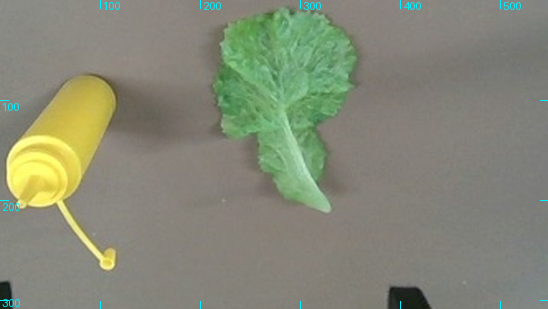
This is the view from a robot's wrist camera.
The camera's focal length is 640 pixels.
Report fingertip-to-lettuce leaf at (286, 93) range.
35.5 centimetres.

